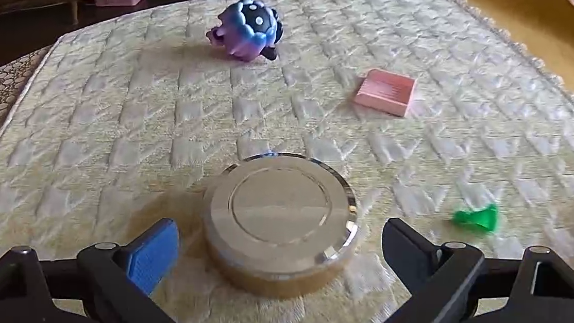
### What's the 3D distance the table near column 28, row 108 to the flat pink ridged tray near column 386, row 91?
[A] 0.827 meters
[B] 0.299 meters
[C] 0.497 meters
[B] 0.299 meters

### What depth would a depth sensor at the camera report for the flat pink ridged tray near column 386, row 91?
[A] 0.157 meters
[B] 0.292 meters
[B] 0.292 meters

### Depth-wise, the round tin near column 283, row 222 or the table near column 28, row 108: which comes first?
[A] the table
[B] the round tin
[B] the round tin

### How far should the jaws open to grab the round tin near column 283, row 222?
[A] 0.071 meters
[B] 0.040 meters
[A] 0.071 meters

